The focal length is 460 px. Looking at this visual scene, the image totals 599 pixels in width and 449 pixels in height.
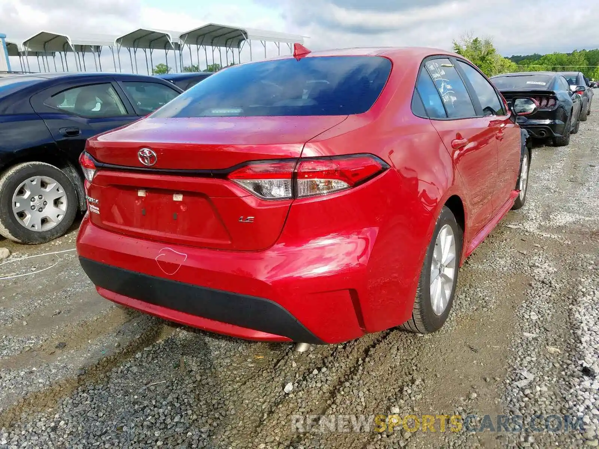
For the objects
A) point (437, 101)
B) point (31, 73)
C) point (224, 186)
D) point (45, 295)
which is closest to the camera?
point (224, 186)

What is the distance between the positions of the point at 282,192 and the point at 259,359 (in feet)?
3.75

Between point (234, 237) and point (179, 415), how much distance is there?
88 cm

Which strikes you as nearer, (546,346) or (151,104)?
(546,346)

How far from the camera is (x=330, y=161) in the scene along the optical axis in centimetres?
175

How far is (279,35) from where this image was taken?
2466cm

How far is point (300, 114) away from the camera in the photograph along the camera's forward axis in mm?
2084

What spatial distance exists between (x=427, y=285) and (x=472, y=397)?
21.4 inches

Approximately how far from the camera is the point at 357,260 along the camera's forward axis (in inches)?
71.5

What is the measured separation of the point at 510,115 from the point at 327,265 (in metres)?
3.01

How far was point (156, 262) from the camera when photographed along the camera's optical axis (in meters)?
2.04

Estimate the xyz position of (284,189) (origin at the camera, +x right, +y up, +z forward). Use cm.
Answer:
(-6, 13, 176)

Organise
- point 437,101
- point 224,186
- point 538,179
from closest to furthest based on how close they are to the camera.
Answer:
point 224,186, point 437,101, point 538,179

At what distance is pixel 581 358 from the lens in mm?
2352

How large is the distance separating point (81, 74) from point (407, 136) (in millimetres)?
4177

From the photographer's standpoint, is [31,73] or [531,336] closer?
[531,336]

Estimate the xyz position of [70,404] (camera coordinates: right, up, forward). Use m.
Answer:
(-1.08, -0.85, 2.16)

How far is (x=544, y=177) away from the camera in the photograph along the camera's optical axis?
21.6 feet

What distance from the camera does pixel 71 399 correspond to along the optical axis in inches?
86.7

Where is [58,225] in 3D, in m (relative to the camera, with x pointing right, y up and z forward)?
(-2.33, -0.01, 4.45)

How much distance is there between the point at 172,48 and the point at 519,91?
22.6 meters

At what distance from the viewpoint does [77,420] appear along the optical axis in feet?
6.75
